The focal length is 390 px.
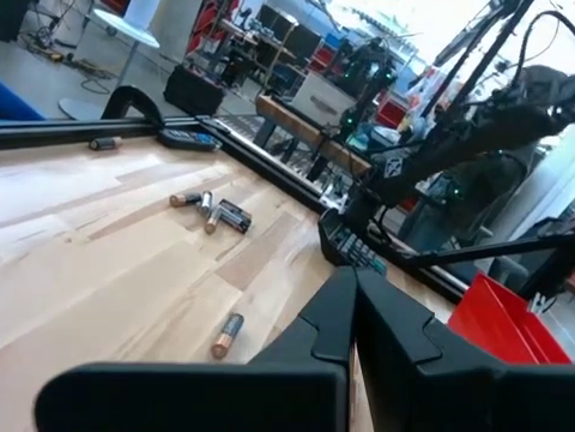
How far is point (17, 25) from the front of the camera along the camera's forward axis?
10.109ft

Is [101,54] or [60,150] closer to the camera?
[60,150]

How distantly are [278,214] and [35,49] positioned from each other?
347.0cm

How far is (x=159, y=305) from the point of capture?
1.127ft

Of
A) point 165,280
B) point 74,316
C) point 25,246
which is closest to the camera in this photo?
point 74,316

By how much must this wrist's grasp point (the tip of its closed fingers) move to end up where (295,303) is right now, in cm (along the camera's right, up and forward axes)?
(-1.0, -8.2, 34.7)

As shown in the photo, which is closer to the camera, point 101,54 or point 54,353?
point 54,353

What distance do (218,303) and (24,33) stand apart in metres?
3.826

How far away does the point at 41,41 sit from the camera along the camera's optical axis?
329.4 centimetres

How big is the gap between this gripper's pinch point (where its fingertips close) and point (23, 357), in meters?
0.238

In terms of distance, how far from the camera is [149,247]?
0.403 meters

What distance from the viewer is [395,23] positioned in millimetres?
4099

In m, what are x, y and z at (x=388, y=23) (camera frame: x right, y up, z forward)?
(1.100, 2.084, 4.116)

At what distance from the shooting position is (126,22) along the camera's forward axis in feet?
8.175

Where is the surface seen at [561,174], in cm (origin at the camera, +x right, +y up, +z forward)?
(317.8, 48.3, 421.2)

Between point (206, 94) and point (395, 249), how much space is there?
320.4 centimetres

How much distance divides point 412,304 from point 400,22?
4.686 m

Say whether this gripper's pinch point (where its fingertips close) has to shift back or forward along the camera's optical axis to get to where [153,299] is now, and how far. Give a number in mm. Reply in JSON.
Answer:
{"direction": "forward", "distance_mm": 238}

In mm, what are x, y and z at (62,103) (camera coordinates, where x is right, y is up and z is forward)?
(-1452, 729, 2651)

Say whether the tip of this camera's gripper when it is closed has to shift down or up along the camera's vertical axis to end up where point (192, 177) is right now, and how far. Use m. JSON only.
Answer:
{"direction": "up", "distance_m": 0.079}

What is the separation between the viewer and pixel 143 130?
24.66 inches

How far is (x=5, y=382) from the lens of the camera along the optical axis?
232mm

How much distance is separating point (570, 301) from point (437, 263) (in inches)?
173.35

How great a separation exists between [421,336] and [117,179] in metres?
0.478

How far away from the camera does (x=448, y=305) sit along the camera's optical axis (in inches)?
28.09

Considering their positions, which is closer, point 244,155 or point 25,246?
point 25,246

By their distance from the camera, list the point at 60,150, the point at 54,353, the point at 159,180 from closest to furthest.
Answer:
the point at 54,353 → the point at 60,150 → the point at 159,180
